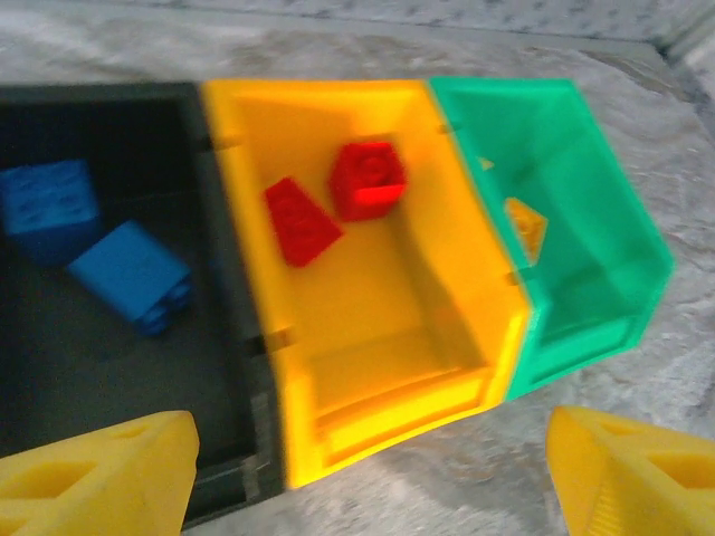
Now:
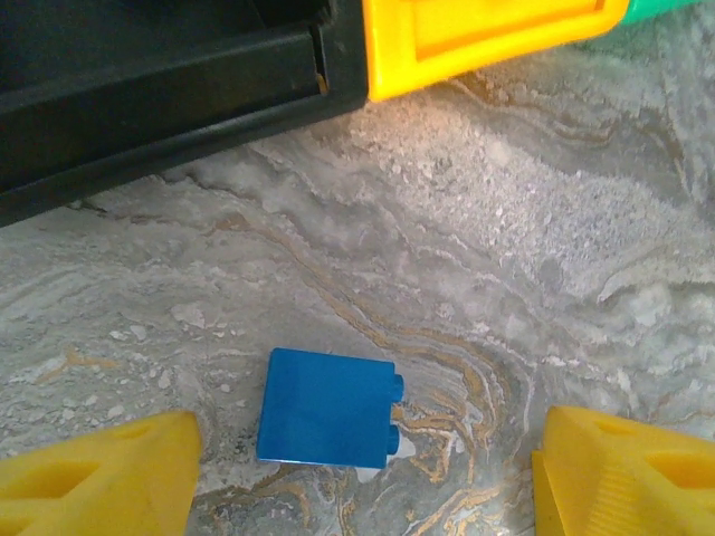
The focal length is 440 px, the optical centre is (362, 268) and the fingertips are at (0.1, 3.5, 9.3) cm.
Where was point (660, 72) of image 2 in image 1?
[544, 408]
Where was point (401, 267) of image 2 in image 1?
out of view
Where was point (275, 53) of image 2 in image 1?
[214, 482]
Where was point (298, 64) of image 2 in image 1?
[231, 486]
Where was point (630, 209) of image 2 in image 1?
out of view
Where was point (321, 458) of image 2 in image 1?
out of view
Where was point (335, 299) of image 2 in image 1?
out of view
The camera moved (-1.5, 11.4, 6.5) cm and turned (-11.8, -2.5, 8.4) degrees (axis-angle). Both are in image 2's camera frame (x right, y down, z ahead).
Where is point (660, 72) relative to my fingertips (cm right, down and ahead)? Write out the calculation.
In image 1: (544, 408)
Lens distortion: small
Corrected for the turn = (544, 408) rotated by (11.8, 2.5, -8.4) degrees = (571, 287)
Shift in y = 287 − 72 = 215 px
Pixels from centre = 287 − 268 = 19 px
Depth = (focal length × move down − pixels from centre × move ahead) ÷ shift = (440 × 11.4 − 19 × 6.5) ÷ 215 = (5016 − 123.5) ÷ 215 = 4892.5 ÷ 215 = 22.8 cm
Right of the camera ≈ 15.7 cm
Down from the camera ≈ -10.4 cm
Offset = (right, down, depth) − fingertips = (15.7, -10.4, 22.8) − (0.1, 3.5, 9.3) = (15.6, -13.9, 13.5) cm
Is that point where the fingertips would close? no
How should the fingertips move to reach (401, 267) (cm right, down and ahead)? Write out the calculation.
In image 1: out of view, so can't triangulate
Depth ≈ 16.3 cm
Right of the camera = (x − centre x) × depth ÷ focal length = (401 − 362) × 16.3 ÷ 440 = 1.4 cm
Down from the camera = (y − centre y) × depth ÷ focal length = (267 − 268) × 16.3 ÷ 440 = 0.0 cm
Offset = (right, down, depth) − fingertips = (1.4, 0.0, 16.3) − (0.1, 3.5, 9.3) = (1.3, -3.5, 7.0) cm
Is that point where the fingertips would close? no
